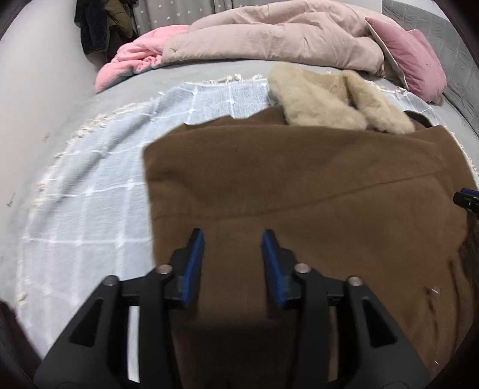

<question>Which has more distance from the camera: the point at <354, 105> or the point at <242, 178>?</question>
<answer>the point at <354, 105></answer>
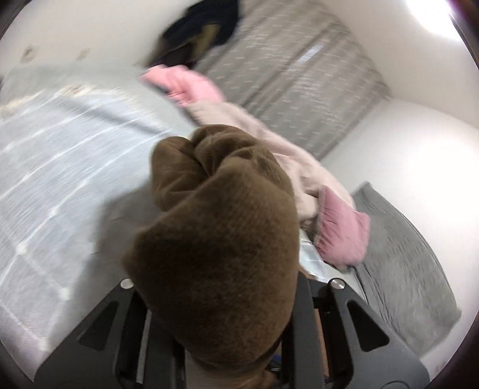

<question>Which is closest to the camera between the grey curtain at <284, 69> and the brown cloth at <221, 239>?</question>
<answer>the brown cloth</answer>
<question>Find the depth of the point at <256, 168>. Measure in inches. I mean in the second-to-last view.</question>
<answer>5.6 inches</answer>
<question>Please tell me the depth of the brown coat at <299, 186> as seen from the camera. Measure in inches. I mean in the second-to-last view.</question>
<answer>5.4 inches</answer>
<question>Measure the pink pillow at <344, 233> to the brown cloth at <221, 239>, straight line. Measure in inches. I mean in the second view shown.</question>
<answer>38.0 inches</answer>
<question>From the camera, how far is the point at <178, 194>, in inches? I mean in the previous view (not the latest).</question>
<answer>5.4 inches</answer>
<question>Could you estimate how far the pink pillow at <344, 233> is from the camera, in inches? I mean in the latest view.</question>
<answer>31.4 inches</answer>
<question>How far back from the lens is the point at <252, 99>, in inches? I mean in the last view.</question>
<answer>74.9 inches</answer>
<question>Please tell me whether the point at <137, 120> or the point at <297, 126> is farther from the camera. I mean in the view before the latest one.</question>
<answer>the point at <137, 120></answer>
